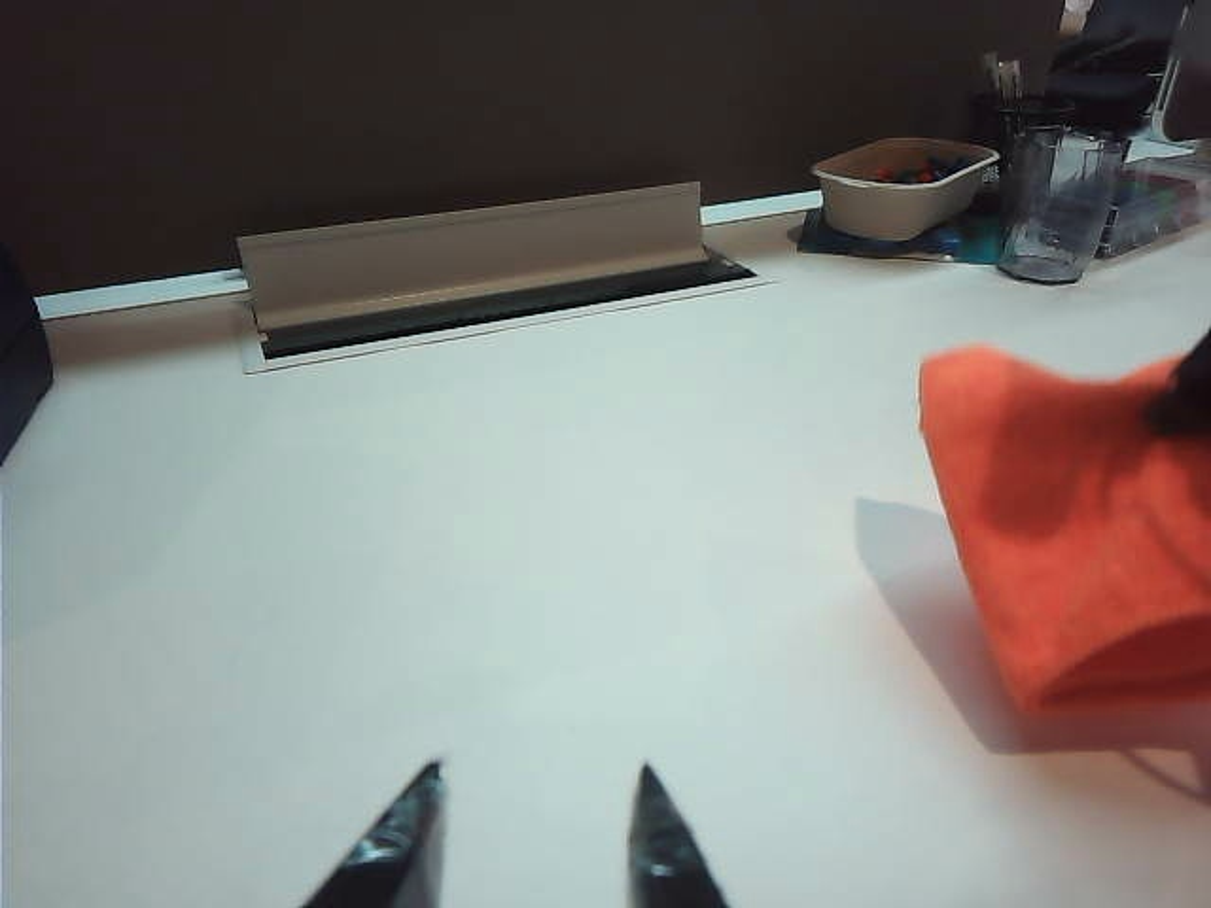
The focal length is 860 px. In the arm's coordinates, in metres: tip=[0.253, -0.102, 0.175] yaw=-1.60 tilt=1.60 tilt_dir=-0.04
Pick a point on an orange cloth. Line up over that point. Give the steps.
Orange cloth: at (1079, 511)
Going straight down, the gripper lands: below the picture
Gap right in the picture ≈ 0.157 m
Gap up in the picture ≈ 0.183 m
Picture right, in the arm's axes = (cos(yaw), sin(yaw)) = (cos(-1.60), sin(-1.60)) = (-0.029, -1.000)
Picture up, in the arm's axes = (-sin(yaw), cos(yaw)) = (1.000, -0.029)
Move = gap right × picture right + gap up × picture up = 0.157 × (-0.029, -1.000) + 0.183 × (1.000, -0.029) = (0.178, -0.162) m
Goal = tip + move = (0.253, -0.102) + (0.178, -0.162) = (0.431, -0.264) m
Distance to move = √(0.178² + (-0.162)²) = 0.241 m
Lined up to begin with (within 0.02 m)? 0.241 ≥ 0.02, so no
